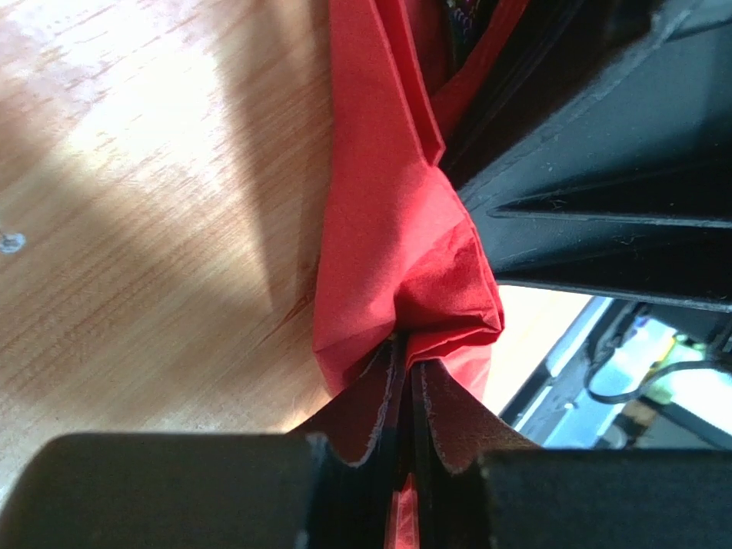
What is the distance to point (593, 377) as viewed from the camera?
0.403 metres

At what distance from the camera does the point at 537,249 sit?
0.106 metres

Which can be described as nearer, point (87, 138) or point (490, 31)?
point (87, 138)

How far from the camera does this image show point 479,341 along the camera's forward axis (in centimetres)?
12.0

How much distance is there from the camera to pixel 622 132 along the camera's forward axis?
8.0 cm

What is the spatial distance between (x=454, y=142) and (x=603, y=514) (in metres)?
0.081

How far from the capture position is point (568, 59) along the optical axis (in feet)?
0.232

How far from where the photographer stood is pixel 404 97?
8.5cm

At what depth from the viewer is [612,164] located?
8.6 cm

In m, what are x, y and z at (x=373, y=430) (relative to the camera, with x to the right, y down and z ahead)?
(0.001, 0.024, 0.076)

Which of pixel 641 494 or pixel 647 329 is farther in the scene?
pixel 647 329

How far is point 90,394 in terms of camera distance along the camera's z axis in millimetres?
89

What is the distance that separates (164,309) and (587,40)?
0.266ft

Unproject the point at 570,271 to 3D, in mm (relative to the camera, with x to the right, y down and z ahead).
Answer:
(46, -1, 107)

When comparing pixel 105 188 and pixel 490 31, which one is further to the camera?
pixel 490 31

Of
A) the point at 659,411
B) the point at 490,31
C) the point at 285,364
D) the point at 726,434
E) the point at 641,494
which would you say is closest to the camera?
the point at 641,494

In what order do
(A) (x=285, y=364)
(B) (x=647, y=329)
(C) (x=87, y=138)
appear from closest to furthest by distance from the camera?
(C) (x=87, y=138), (A) (x=285, y=364), (B) (x=647, y=329)

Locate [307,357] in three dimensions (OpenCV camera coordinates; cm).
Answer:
(-1.4, 2.1, 12.9)

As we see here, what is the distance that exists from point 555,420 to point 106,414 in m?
0.382

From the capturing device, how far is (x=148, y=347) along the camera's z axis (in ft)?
0.307

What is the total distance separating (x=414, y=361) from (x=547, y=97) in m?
0.064

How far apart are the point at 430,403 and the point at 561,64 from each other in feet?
0.195

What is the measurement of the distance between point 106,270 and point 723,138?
0.104m
